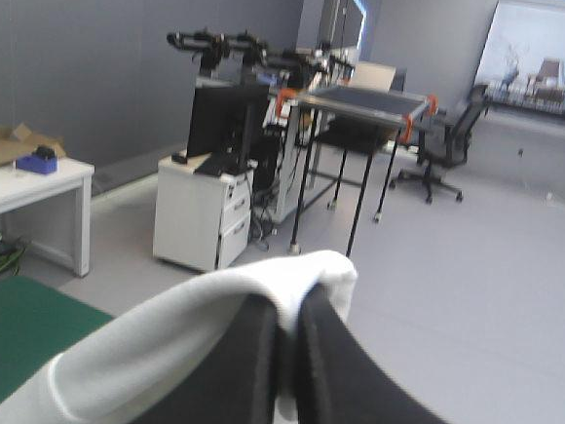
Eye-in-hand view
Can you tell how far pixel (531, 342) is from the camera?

That's 2.320 metres.

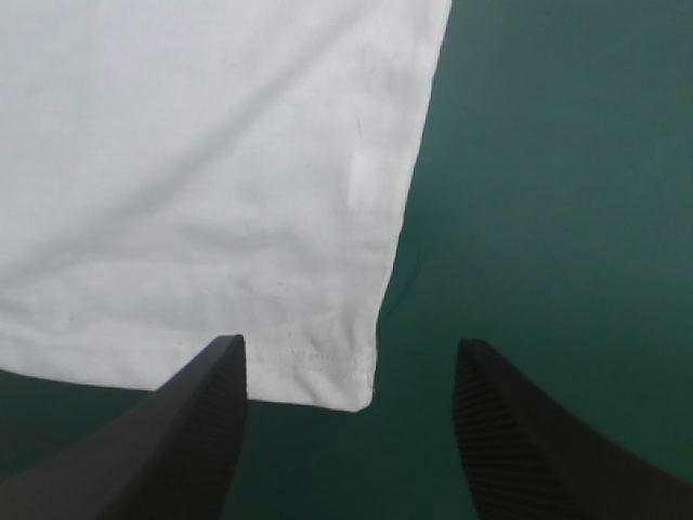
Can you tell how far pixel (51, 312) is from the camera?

That's 0.211 metres.

